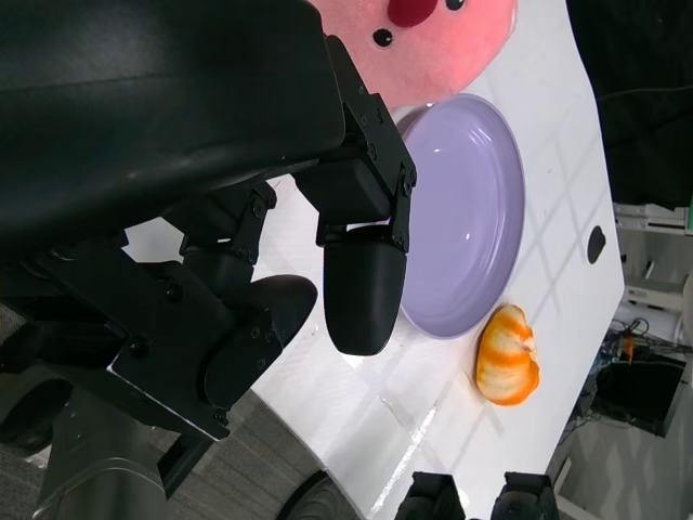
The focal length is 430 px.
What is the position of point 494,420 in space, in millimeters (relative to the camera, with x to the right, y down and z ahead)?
(169, 192, 511)

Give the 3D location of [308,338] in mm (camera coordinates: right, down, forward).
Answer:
(-31, 54, 297)

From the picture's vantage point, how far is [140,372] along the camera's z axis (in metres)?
0.080

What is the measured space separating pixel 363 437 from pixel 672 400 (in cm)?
241.2

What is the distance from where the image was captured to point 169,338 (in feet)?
0.280

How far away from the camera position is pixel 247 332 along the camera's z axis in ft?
0.337

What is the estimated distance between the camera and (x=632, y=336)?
204.8 cm

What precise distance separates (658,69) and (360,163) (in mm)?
835

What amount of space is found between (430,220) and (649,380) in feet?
7.992

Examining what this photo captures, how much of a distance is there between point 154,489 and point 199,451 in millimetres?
532

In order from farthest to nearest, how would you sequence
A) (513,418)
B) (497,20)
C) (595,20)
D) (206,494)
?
(206,494), (595,20), (513,418), (497,20)

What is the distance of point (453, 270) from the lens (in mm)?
401

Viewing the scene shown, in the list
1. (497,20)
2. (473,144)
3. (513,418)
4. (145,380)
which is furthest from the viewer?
(513,418)

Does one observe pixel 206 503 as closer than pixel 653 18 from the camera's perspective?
No

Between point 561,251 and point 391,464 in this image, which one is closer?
point 391,464

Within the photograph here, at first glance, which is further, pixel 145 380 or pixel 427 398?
pixel 427 398

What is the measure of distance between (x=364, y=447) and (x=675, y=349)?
2.307m

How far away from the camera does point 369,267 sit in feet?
0.440

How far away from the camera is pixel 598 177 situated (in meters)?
0.606

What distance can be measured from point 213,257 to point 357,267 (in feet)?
0.145

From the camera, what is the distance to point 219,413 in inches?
3.80

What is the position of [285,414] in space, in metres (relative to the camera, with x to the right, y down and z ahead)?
(-0.046, 0.106, 0.295)

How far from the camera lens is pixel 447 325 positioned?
390mm
